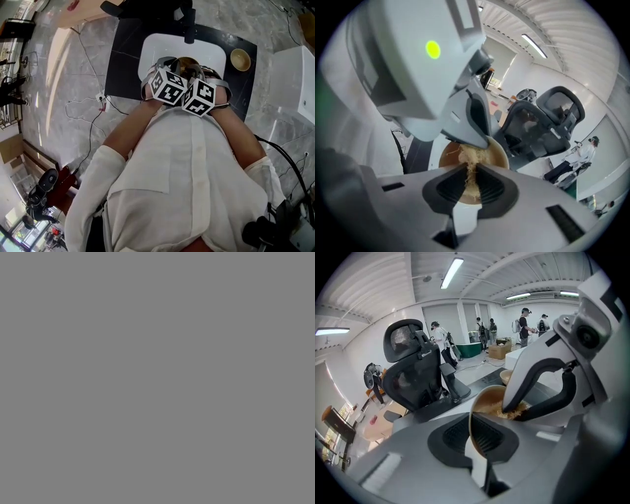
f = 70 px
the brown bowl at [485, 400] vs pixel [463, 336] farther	pixel [463, 336]
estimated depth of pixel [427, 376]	50.9 cm
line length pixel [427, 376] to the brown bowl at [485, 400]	50.9 cm
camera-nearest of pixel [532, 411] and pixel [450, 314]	pixel [532, 411]
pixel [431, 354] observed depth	49.1 cm
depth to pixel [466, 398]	35.0 cm
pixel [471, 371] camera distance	210.9 cm
